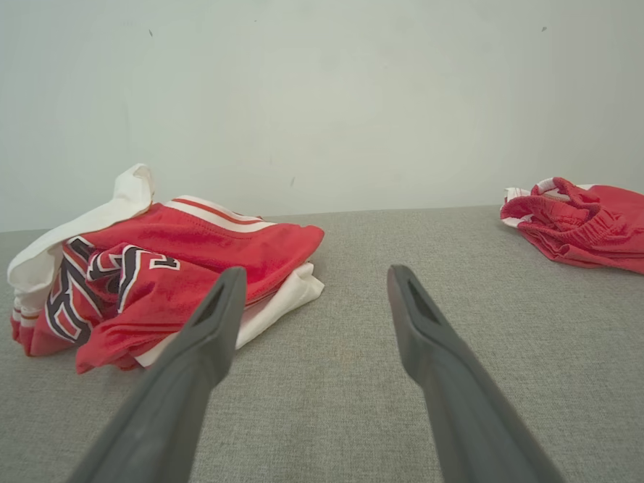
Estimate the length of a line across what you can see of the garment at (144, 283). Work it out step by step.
Actual span ≈ 20.2 cm
Edges: (14, 306), (309, 256)
Apparent span = sqrt((309 - 14)^2 + (306 - 256)^2) = 299 px
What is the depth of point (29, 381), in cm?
24.0
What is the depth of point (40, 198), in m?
0.686
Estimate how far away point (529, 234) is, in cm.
35.5
